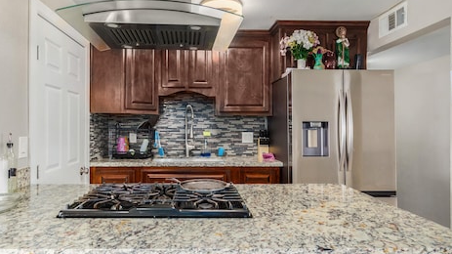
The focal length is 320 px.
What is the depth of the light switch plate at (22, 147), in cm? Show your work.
Opposite edges: (23, 136), (22, 158)
Real span: about 12.7 cm
Apparent span = sqrt((23 - 22)^2 + (158 - 136)^2) = 22 px
Distance = focal length * real span / apparent span = 320 * 12.7 / 22 = 184.7 cm
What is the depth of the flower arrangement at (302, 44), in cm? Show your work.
Opposite edges: (279, 43), (319, 43)
Real span: about 39.2 cm
Apparent span = 319 - 279 = 40 px
Distance = focal length * real span / apparent span = 320 * 39.2 / 40 = 313.6 cm
